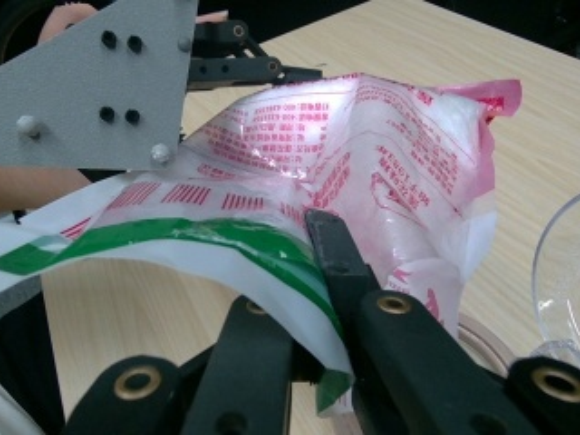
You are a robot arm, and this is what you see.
**Question:** Check which of the spot at 115,294 and the spot at 559,281 is farther from the camera.
**Answer:** The spot at 115,294.

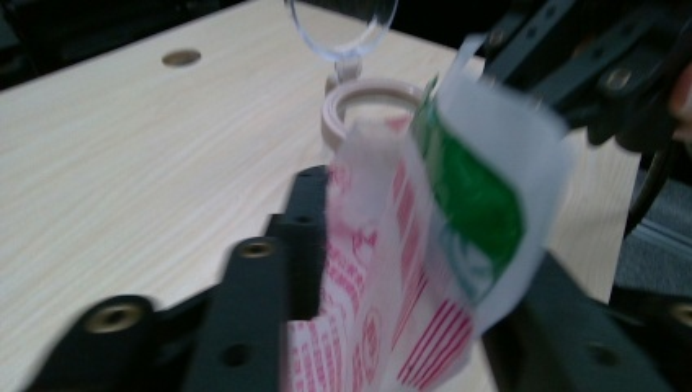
**Question:** Check which of the spot at 186,48 and the spot at 648,118 is farther from the camera.
**Answer:** The spot at 186,48.

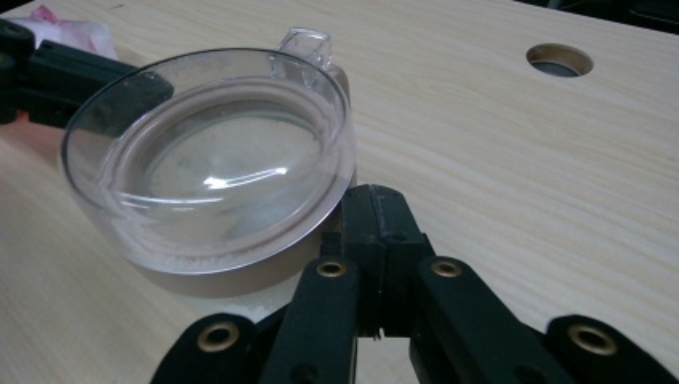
**Question:** Check which of the spot at 442,207 and the spot at 58,39 is farther from the camera.
**Answer:** The spot at 58,39.

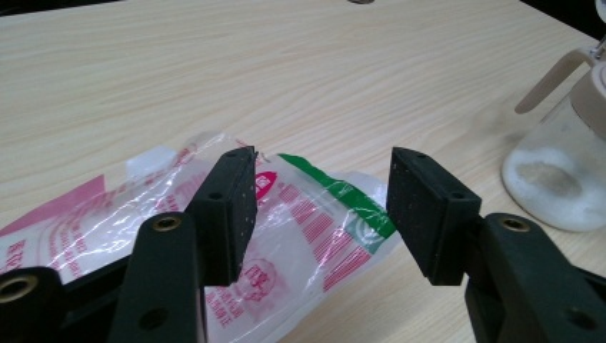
**Question:** Check which of the spot at 297,207 and the spot at 247,216 is farther from the camera.
**Answer:** The spot at 297,207.

